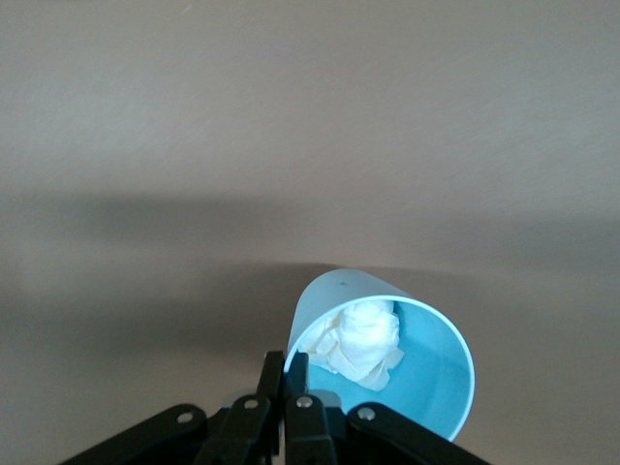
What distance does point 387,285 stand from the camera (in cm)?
19.8

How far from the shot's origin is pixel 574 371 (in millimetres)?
239

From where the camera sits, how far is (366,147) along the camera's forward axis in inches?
8.90

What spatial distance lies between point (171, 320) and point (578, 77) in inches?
11.46

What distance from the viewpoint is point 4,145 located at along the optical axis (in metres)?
0.244

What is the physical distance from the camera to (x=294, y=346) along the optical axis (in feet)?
0.469

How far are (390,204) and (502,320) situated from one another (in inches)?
4.06

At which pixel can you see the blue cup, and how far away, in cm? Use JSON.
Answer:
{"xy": [423, 366], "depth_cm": 19.0}

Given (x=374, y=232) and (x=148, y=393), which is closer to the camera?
(x=374, y=232)

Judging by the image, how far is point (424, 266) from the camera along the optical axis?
0.774 feet

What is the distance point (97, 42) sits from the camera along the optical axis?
22.9 centimetres

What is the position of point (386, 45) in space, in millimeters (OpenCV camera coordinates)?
(43, -110, 216)

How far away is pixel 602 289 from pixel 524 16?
0.553 feet

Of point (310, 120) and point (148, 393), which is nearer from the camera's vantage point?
point (310, 120)

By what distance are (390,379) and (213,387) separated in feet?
0.417

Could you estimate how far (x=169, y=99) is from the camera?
23.1cm

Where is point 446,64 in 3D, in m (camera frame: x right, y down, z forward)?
(0.078, -0.099, 0.217)
